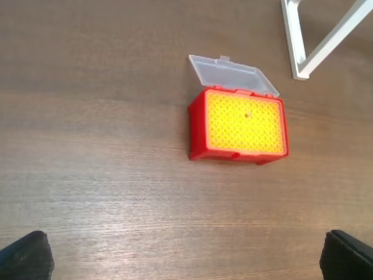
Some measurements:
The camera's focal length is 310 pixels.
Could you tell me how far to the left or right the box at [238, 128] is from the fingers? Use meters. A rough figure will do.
Right 0.06 meters.
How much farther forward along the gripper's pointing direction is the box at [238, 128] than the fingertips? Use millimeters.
About 304 millimeters.
